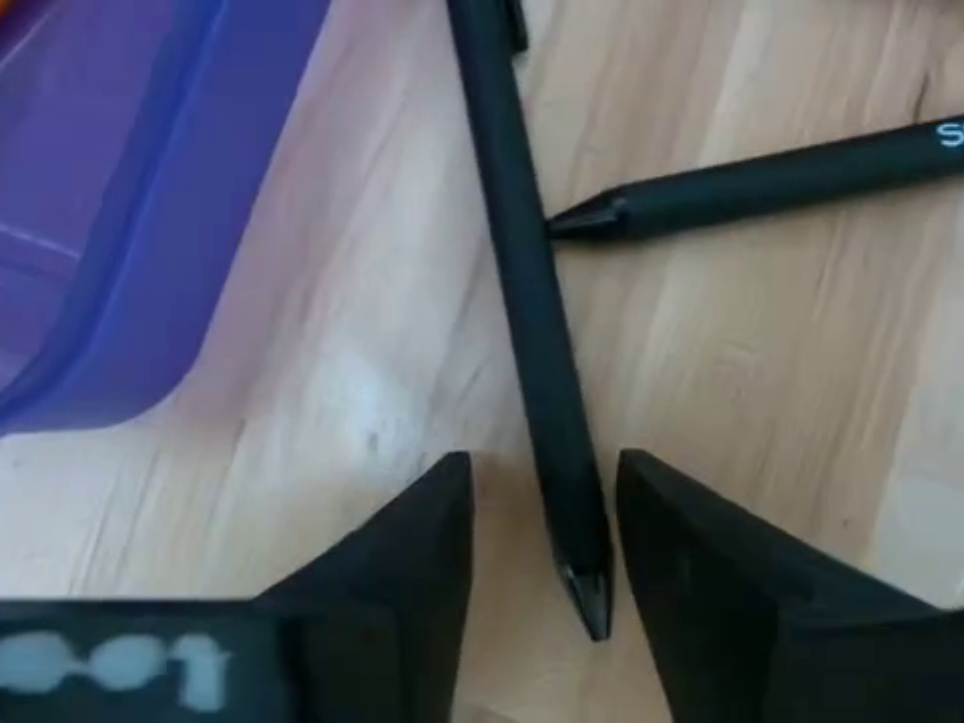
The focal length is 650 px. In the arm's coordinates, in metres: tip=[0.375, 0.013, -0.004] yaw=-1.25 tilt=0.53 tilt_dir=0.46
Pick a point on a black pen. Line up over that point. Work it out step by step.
Black pen: pixel (529, 302)
Spot straight below the gripper: (552, 481)
Offset right in the image ~ -0.003 m
Offset up in the image ~ 0.030 m
Image right, in the arm's axes = (cos(yaw), sin(yaw)) = (cos(-1.25), sin(-1.25)) = (0.315, -0.949)
Image up, in the arm's axes = (-sin(yaw), cos(yaw)) = (0.949, 0.315)
Move = offset right * image right + offset up * image up = -0.003 * (0.315, -0.949) + 0.030 * (0.949, 0.315) = (0.028, 0.012) m
New position = tip + move = (0.375, 0.013) + (0.028, 0.012) = (0.403, 0.025) m
Length of the move = sqrt(0.028**2 + 0.012**2) = 0.030 m
Lined up already (within 0.02 m)? 0.030 >= 0.02, so no
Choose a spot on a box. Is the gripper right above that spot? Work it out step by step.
Box: pixel (27, 239)
Spot straight below the gripper: (552, 481)
Offset right in the image ~ -0.100 m
Offset up in the image ~ 0.047 m
Image right, in the arm's axes = (cos(yaw), sin(yaw)) = (cos(-1.25), sin(-1.25)) = (0.315, -0.949)
Image up, in the arm's axes = (-sin(yaw), cos(yaw)) = (0.949, 0.315)
Move = offset right * image right + offset up * image up = -0.100 * (0.315, -0.949) + 0.047 * (0.949, 0.315) = (0.013, 0.110) m
New position = tip + move = (0.375, 0.013) + (0.013, 0.110) = (0.388, 0.123) m
Length of the move = sqrt(0.013**2 + 0.110**2) = 0.111 m
Lined up (within 0.02 m)? 0.111 >= 0.02, so no
